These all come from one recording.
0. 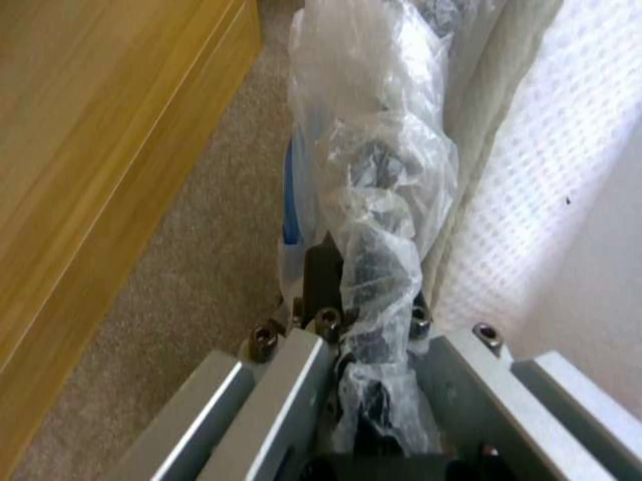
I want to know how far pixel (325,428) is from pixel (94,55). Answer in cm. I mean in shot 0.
Roughly 35.5 cm
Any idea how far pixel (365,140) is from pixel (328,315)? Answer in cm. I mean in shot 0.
Roughly 4.4 cm
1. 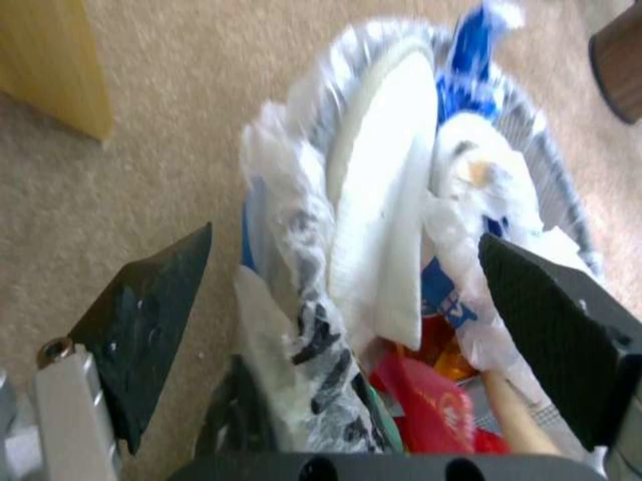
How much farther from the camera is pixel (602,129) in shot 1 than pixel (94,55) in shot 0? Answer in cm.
53.6 cm
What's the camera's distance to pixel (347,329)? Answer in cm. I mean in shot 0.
Roughly 10.0 cm
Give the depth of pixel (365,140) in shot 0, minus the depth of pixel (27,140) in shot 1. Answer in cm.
-24.2 cm
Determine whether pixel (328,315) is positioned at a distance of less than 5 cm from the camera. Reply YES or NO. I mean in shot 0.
NO
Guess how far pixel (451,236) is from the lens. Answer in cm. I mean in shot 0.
Roughly 12.4 cm
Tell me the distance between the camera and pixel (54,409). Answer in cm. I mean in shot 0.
Roughly 33.4 cm
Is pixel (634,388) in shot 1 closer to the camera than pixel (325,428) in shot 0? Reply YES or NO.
YES
